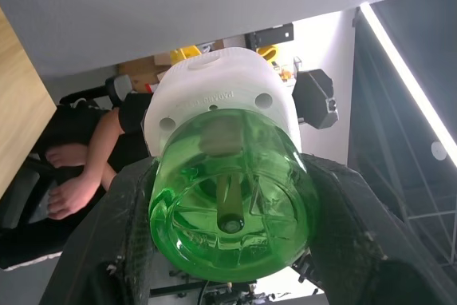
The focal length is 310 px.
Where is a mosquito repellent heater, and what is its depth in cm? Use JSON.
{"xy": [221, 94], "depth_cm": 10.3}
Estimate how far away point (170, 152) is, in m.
0.089
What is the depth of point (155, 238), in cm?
8.0
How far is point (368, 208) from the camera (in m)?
0.064
